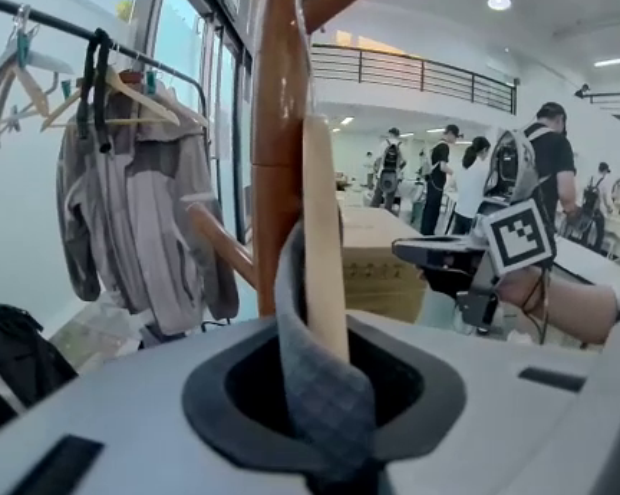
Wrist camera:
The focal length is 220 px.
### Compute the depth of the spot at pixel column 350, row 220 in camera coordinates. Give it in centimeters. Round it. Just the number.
63

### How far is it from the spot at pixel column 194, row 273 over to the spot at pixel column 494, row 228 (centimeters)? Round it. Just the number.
79

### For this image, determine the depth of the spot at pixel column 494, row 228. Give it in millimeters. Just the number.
185

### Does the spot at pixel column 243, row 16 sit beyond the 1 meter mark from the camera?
yes

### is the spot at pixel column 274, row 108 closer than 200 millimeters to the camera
yes

